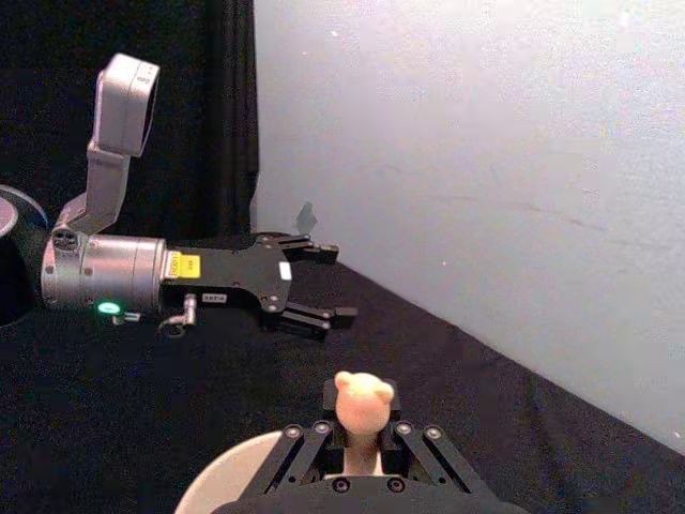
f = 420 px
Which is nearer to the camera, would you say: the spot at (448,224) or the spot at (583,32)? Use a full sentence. Weighing the spot at (448,224) against the spot at (583,32) for camera distance, the nearer is the spot at (583,32).
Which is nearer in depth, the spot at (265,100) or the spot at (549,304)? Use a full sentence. In the depth comparison of the spot at (265,100) and the spot at (549,304), the closer one is the spot at (549,304).
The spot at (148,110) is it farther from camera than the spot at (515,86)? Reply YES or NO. NO
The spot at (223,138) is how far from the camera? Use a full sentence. The distance from the camera to the spot at (223,138) is 88.5cm.
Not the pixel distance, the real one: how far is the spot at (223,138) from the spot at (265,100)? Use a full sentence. From the spot at (223,138) to the spot at (265,100) it is 12.1cm.
